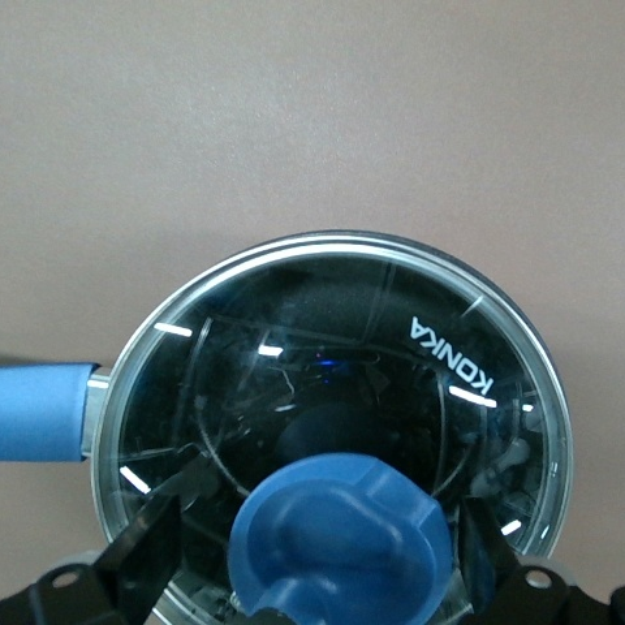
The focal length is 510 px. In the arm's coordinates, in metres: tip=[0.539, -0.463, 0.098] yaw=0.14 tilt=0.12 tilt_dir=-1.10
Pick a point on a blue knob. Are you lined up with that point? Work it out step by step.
Blue knob: pixel (340, 535)
Spot straight below the gripper: (321, 508)
Offset right in the picture ≈ 0.006 m
Offset up in the picture ≈ 0.010 m (measured parallel to the ground, though from here the point appears below the landing spot)
Picture right, in the arm's axes = (cos(yaw), sin(yaw)) = (cos(0.14), sin(0.14)) = (0.990, 0.140)
Picture up, in the arm's axes = (-sin(yaw), cos(yaw)) = (-0.140, 0.990)
Move = offset right * picture right + offset up * picture up = 0.006 * (0.990, 0.140) + 0.010 * (-0.140, 0.990) = (0.005, 0.011) m
Target = tip + move = (0.539, -0.463) + (0.005, 0.011) = (0.544, -0.452) m
Distance to move = sqrt(0.005^2 + 0.011^2) = 0.012 m
Lined up (within 0.02 m)? 0.012 < 0.02, so yes
